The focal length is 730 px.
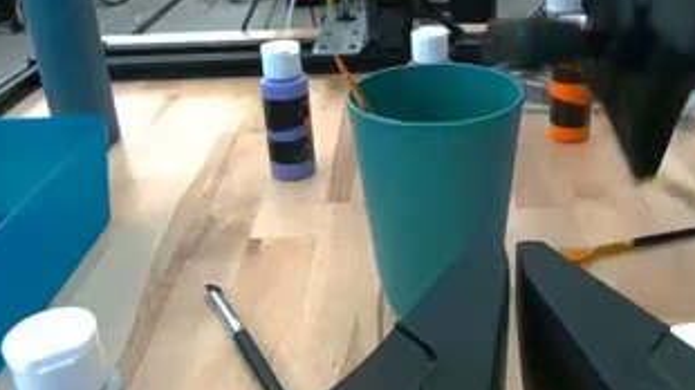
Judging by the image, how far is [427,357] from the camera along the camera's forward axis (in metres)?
0.07

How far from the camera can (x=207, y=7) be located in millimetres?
3515

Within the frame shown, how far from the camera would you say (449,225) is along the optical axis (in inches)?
13.48

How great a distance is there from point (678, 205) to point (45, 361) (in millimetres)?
395

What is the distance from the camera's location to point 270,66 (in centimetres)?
51.7

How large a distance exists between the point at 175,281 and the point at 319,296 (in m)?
0.09

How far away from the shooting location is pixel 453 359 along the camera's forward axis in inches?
2.72

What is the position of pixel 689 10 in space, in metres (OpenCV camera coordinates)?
(0.154, -0.083, 0.305)

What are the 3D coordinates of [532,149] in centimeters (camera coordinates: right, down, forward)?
(14.7, -3.6, 56.0)

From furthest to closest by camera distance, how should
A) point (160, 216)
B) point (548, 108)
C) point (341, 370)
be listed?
point (548, 108), point (160, 216), point (341, 370)

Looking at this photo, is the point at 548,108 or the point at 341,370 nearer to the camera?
the point at 341,370

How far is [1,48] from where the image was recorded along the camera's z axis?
3549mm

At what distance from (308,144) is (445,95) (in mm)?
195

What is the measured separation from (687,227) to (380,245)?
8.42 inches

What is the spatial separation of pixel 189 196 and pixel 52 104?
0.436 feet

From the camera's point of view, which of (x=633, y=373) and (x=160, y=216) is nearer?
(x=633, y=373)

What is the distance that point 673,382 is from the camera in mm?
62

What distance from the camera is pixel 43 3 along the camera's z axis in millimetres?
533

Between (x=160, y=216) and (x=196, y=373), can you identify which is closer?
(x=196, y=373)

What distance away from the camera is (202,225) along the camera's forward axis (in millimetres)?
503

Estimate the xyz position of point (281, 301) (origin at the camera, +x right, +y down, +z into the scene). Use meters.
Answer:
(-0.035, 0.059, 0.424)

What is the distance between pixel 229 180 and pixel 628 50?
0.32 metres

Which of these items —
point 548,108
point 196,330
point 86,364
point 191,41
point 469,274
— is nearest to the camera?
point 469,274
